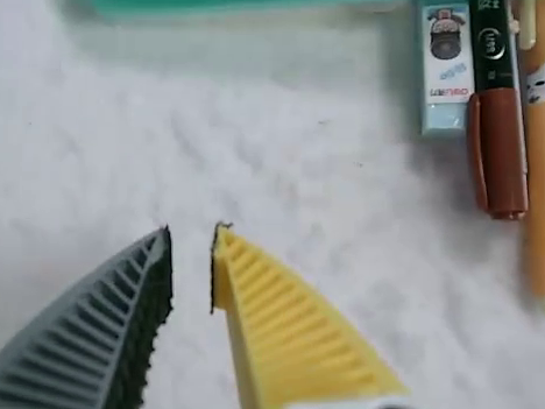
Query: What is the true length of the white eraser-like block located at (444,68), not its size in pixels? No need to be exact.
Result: The longest measurement of the white eraser-like block located at (444,68) is around 5 centimeters.
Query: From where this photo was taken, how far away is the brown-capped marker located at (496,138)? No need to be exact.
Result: The distance from the camera to the brown-capped marker located at (496,138) comes out to 16 centimeters.
